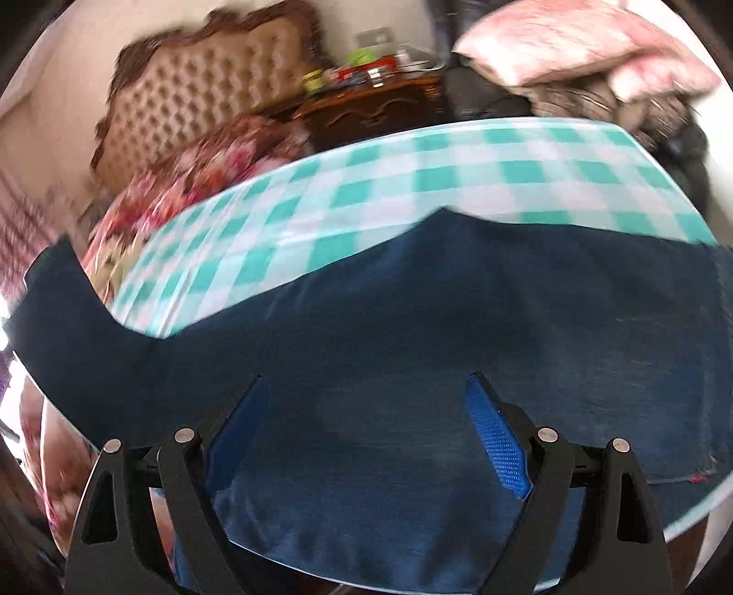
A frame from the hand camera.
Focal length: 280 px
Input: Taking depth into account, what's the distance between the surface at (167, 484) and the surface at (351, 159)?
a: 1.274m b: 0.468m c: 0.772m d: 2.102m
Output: b
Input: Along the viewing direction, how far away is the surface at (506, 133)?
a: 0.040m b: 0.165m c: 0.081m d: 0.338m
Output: d
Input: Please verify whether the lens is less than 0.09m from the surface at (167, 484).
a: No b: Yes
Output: b
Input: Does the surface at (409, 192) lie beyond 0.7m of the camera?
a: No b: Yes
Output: a
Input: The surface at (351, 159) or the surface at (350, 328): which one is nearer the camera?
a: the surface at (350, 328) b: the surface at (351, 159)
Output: a
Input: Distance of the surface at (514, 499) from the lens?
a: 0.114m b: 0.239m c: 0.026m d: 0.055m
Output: a
